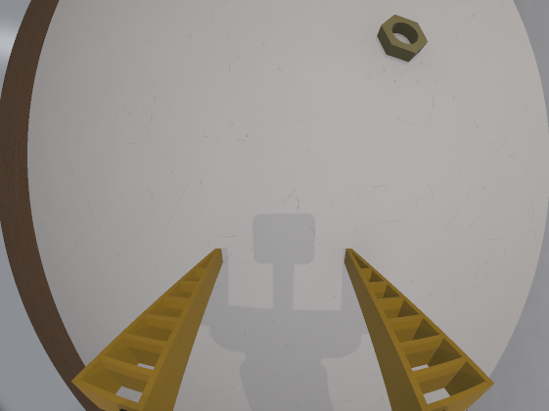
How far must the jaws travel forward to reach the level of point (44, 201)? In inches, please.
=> 3.0
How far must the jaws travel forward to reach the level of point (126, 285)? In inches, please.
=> 1.2
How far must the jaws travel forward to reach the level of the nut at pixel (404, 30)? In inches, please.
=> 0.9
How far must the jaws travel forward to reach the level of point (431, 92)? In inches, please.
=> 0.7
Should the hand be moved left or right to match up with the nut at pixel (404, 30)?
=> right
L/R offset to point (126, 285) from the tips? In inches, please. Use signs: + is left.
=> +7.0
